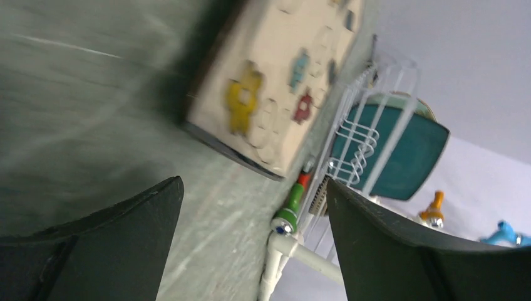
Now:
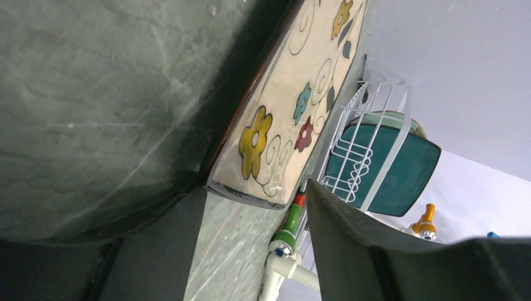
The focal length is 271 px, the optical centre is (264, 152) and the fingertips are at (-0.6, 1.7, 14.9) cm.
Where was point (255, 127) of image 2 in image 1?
[243, 82]
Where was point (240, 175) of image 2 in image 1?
[226, 128]
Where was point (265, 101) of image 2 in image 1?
[254, 56]
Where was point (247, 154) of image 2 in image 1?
[233, 109]
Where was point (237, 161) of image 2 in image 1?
[222, 111]
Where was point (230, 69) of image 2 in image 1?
[213, 18]
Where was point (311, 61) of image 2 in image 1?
[307, 24]
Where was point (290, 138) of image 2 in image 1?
[286, 107]
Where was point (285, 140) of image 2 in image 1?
[280, 107]
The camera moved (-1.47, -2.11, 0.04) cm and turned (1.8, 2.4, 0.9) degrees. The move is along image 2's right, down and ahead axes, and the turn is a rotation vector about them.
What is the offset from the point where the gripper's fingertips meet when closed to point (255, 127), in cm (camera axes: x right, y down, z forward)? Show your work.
Match in image 1: (243, 82)
Lens distortion: small
With the camera's turn undone = (243, 82) rotated by (-1.8, -2.4, -0.9) degrees = (231, 91)
Shift in y = 91 - 127 = -36 px
Pixels from centre = 91 - 152 = -61 px
Depth = (focal length * move down - pixels from centre * move ahead) / shift = (271 * (-2.11) - (-61) * 0.04) / (-36) = (-571.81 - (-2.44)) / (-36) = -569.37 / (-36) = 15.8 cm
Right of the camera = (x - centre x) * depth / focal length = (255 - 264) * 15.8 / 271 = -0.5 cm
Down from the camera = (y - centre y) * depth / focal length = (127 - 152) * 15.8 / 271 = -1.5 cm
From the fingertips = (right, down, depth) - fingertips = (-0.5, -1.5, 15.8) - (-0.6, 1.7, 14.9) = (0.1, -3.2, 0.9) cm
Between the fingers? no
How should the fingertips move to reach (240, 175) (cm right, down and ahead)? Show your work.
Match in image 1: (226, 128)
Lens distortion: small
With the camera's turn undone = (226, 128) rotated by (-1.8, -2.4, -0.9) degrees = (214, 137)
Shift in y = 137 - 175 = -38 px
Pixels from centre = 137 - 152 = -15 px
Depth = (focal length * move down - pixels from centre * move ahead) / shift = (271 * (-2.11) - (-15) * 0.04) / (-38) = (-571.81 - (-0.6)) / (-38) = -571.21 / (-38) = 15.0 cm
Right of the camera = (x - centre x) * depth / focal length = (240 - 264) * 15.0 / 271 = -1.3 cm
Down from the camera = (y - centre y) * depth / focal length = (175 - 152) * 15.0 / 271 = 1.3 cm
From the fingertips = (right, down, depth) - fingertips = (-1.3, 1.3, 15.0) - (-0.6, 1.7, 14.9) = (-0.7, -0.4, 0.1) cm
Between the fingers? yes
